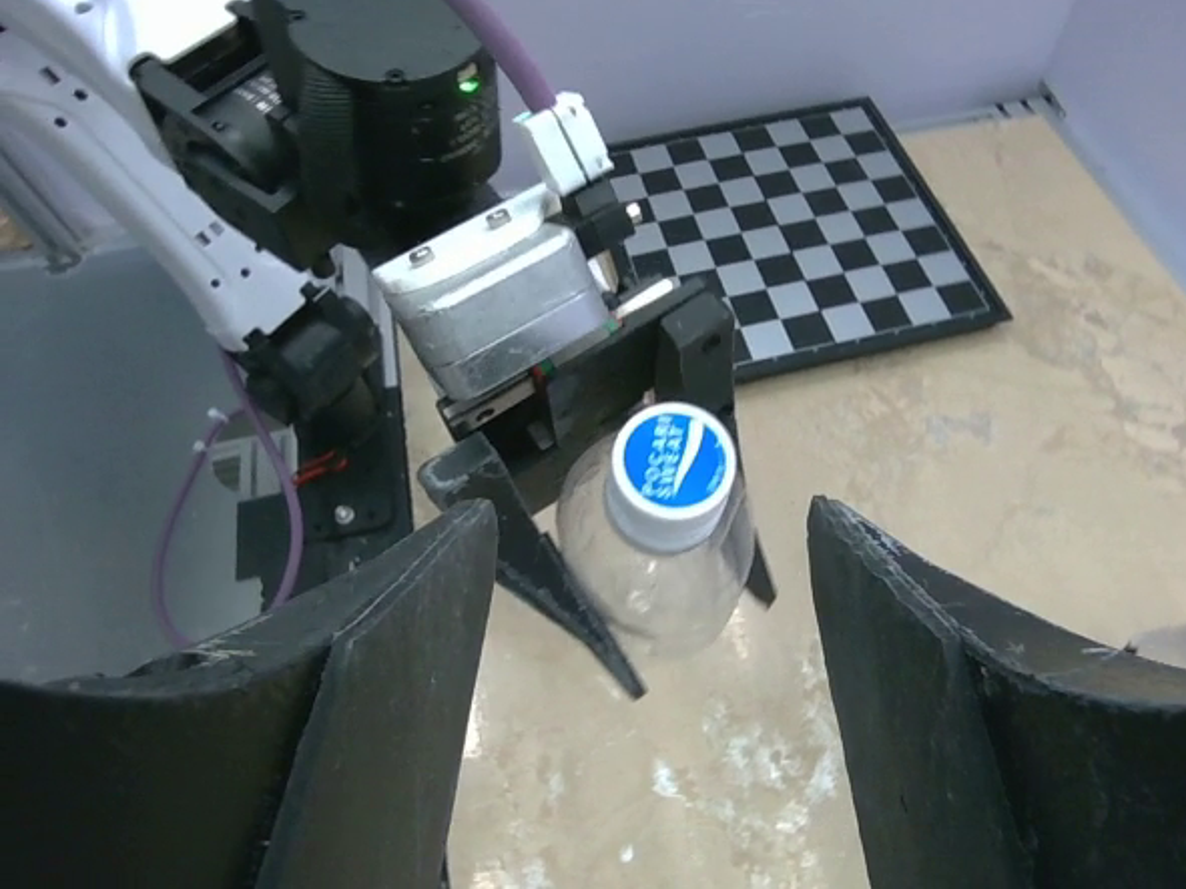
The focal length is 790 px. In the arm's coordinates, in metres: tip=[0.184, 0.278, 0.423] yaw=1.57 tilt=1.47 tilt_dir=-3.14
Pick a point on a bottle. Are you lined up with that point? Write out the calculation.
Bottle: at (653, 508)
Spot straight below the gripper: (666, 817)
Gap right in the image ≈ 0.000 m
Gap up in the image ≈ 0.017 m
Image right, in the arm's axes = (cos(yaw), sin(yaw)) = (cos(1.57), sin(1.57)) = (0.001, 1.000)
Image up, in the arm's axes = (-sin(yaw), cos(yaw)) = (-1.000, 0.001)
Move = gap right * image right + gap up * image up = 0.000 * (0.001, 1.000) + 0.017 * (-1.000, 0.001) = (-0.017, 0.000) m
Goal = tip + move = (0.184, 0.278) + (-0.017, 0.000) = (0.167, 0.278) m
Length of the move = sqrt((-0.017)^2 + 0.000^2) = 0.017 m
Lined up (within 0.02 m)? 0.017 < 0.02, so yes
